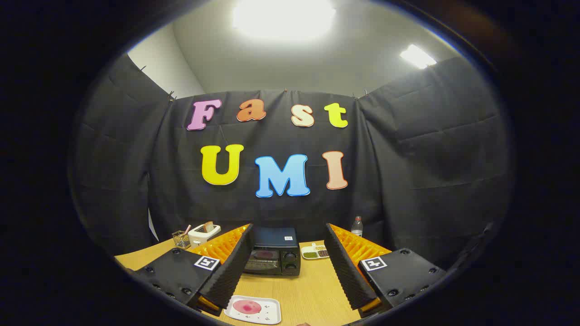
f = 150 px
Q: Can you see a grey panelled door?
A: No
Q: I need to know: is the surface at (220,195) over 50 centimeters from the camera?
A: Yes
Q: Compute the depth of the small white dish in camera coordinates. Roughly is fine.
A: 55 centimeters
